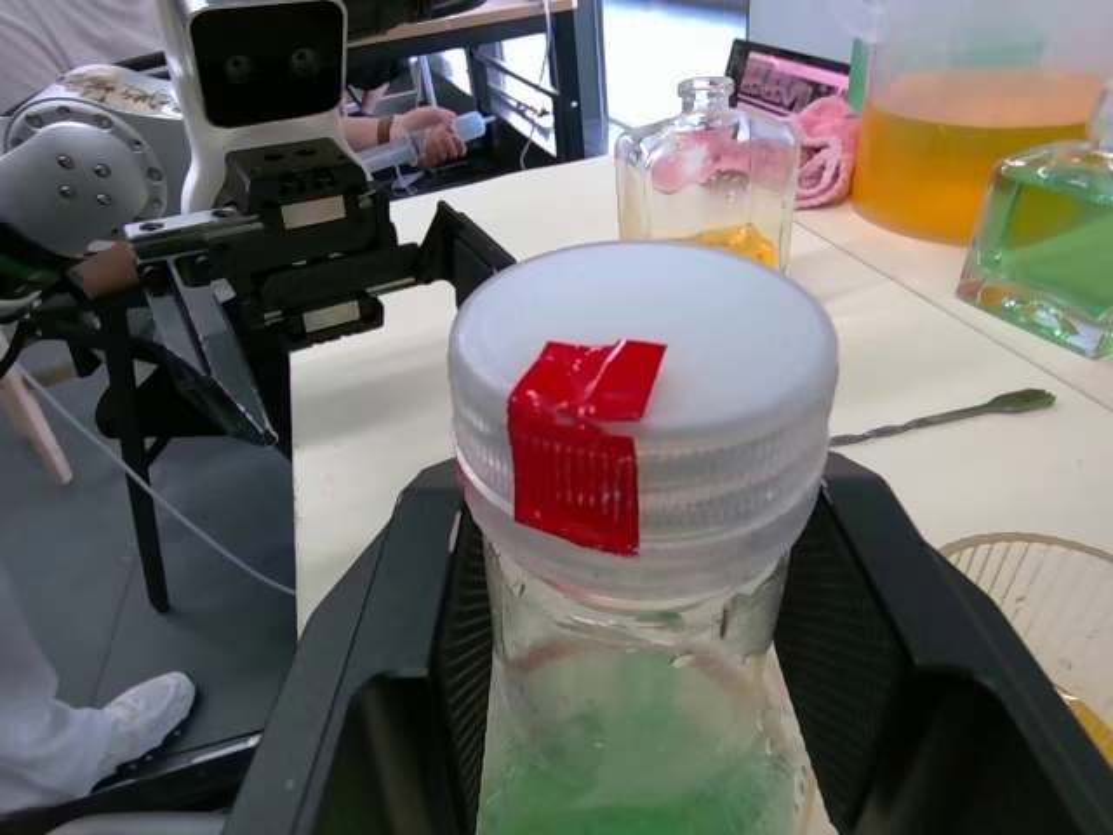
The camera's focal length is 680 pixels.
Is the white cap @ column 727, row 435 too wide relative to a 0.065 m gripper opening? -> no
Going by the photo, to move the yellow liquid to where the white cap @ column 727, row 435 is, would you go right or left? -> left
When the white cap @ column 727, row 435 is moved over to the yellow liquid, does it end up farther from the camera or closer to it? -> farther
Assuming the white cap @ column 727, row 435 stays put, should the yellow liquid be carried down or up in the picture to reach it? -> down
